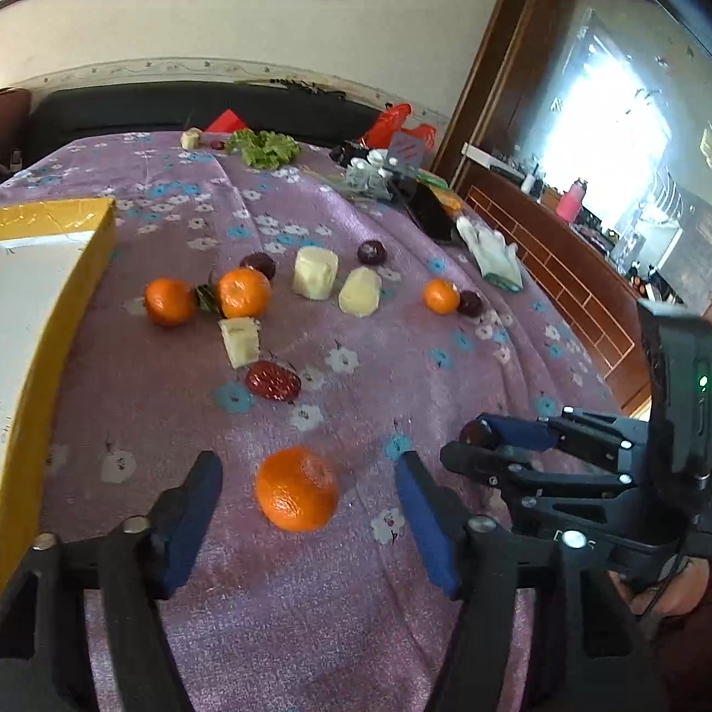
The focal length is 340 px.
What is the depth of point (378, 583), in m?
0.13
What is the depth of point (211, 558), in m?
0.12
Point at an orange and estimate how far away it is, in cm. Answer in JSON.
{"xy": [297, 491], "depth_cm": 12.5}
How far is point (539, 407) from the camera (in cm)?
24.2
